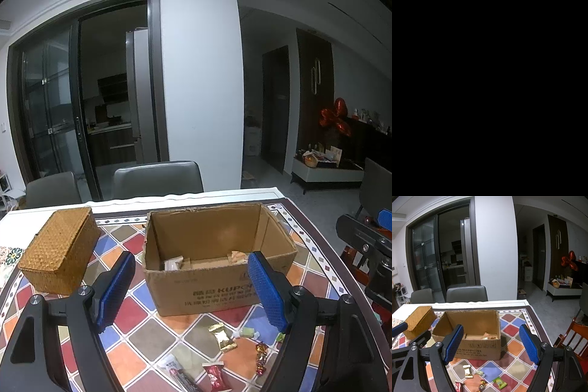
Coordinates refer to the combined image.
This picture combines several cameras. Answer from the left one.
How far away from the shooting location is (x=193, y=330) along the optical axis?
0.273m

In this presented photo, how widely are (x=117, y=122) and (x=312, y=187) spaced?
3535mm

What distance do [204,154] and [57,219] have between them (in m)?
1.175

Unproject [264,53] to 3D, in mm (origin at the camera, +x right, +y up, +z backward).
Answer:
(1301, 2706, -2553)

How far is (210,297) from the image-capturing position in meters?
0.269

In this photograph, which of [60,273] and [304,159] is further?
[304,159]

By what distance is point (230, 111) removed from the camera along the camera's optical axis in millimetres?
1294

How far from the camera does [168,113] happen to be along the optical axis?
4.121 ft

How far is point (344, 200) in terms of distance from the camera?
2.024 m

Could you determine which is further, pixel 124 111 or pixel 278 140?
pixel 124 111

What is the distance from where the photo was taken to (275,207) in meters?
0.631

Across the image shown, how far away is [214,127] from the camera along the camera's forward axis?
1.346 m

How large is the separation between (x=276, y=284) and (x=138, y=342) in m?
0.309

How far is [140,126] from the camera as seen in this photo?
1468 mm

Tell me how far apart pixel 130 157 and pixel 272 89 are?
2.870 meters

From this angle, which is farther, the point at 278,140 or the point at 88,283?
the point at 278,140

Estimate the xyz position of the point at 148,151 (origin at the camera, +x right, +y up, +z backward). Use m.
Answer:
(-0.411, 0.382, -1.540)
